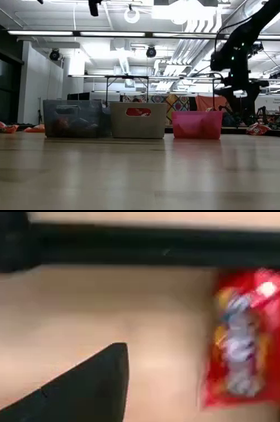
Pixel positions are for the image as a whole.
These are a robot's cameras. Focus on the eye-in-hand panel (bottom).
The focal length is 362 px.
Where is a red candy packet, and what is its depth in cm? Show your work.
Location: (260, 350)
Edges: (261, 402), (278, 270)
Size in pixels = √((278 − 261)² + (402 − 270)²) = 133 px
Actual size ≈ 7.0 cm
Depth = focal length × actual size / size in pixels = 362 × 7.0 / 133 = 19.1 cm
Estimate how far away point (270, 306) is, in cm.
17.8
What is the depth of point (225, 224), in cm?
19.2
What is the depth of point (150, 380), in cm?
19.3
